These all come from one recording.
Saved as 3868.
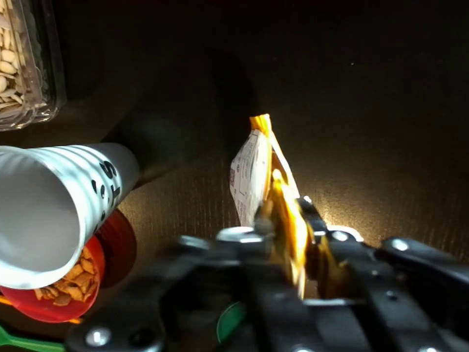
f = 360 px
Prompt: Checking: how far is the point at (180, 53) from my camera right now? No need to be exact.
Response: 14 in

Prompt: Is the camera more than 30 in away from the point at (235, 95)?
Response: no

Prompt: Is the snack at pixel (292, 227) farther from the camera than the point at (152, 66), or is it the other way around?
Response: the point at (152, 66)

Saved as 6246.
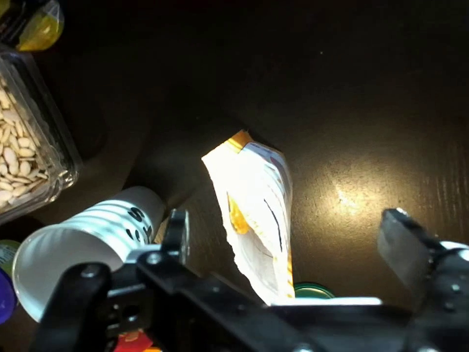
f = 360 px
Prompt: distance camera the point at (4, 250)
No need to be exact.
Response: 17 in

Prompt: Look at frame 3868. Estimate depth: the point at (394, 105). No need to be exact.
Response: 14 in

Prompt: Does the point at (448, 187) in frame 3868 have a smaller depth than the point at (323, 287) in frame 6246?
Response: yes

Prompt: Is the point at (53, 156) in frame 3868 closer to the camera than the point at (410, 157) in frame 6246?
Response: yes

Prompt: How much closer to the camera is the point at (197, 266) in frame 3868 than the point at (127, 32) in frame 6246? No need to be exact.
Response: 11 in

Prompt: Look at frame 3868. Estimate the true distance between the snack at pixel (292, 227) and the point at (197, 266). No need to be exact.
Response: 2 in

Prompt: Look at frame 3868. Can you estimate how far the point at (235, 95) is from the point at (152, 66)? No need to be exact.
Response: 4 in

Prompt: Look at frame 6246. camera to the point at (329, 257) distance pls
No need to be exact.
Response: 17 in

